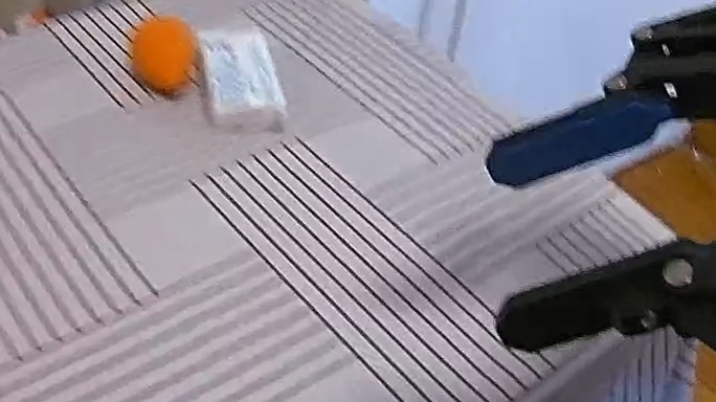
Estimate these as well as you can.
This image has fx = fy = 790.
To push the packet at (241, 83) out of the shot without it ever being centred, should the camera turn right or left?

Right

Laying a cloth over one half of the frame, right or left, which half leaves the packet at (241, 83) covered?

Left

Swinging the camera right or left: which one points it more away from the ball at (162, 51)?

Right

